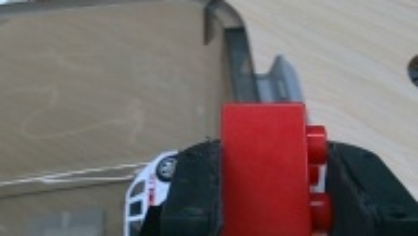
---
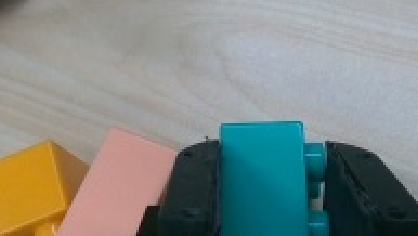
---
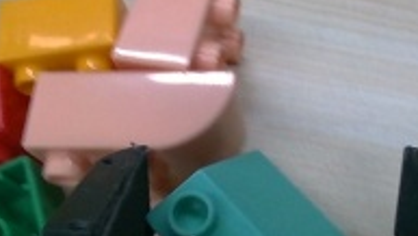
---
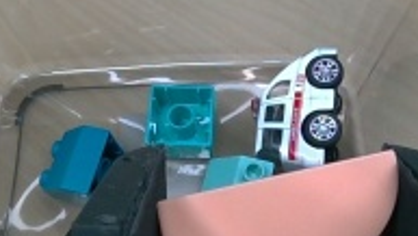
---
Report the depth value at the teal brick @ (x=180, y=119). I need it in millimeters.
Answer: 236 millimetres
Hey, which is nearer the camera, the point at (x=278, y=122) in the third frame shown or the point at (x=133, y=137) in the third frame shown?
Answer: the point at (x=133, y=137) in the third frame shown
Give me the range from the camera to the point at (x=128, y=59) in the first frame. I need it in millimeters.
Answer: 267 millimetres
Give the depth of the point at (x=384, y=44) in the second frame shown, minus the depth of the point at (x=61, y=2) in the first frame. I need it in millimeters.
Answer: -99 millimetres
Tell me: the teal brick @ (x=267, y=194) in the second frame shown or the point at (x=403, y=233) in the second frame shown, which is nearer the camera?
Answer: the point at (x=403, y=233) in the second frame shown
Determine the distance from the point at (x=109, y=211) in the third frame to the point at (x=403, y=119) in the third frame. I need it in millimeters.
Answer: 94 millimetres
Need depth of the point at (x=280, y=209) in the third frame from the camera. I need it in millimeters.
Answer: 100 millimetres
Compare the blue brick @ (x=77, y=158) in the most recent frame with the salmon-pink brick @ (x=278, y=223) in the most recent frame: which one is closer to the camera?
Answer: the salmon-pink brick
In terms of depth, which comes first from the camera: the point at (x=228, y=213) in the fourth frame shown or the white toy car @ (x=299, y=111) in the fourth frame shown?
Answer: the point at (x=228, y=213) in the fourth frame shown
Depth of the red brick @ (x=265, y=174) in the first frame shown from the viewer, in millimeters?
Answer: 106 millimetres
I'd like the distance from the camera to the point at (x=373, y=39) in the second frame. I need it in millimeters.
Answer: 146 millimetres
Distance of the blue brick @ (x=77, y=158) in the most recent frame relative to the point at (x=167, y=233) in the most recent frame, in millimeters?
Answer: 139 millimetres
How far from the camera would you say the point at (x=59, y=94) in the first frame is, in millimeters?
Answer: 285 millimetres
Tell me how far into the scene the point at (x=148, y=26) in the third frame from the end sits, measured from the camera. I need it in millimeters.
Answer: 164 millimetres
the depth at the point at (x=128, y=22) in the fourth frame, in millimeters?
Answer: 288 millimetres
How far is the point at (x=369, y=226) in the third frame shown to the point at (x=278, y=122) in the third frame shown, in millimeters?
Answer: 38 millimetres
